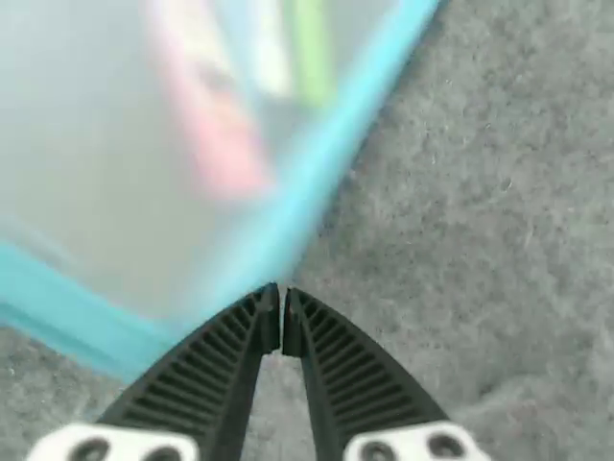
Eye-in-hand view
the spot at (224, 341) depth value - 10.2cm
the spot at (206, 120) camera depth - 17.8cm
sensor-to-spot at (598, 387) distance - 20.0cm
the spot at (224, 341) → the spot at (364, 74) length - 13.1cm
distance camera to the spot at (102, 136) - 17.4cm
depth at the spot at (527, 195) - 19.5cm
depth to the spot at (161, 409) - 8.0cm
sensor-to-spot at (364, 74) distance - 18.5cm
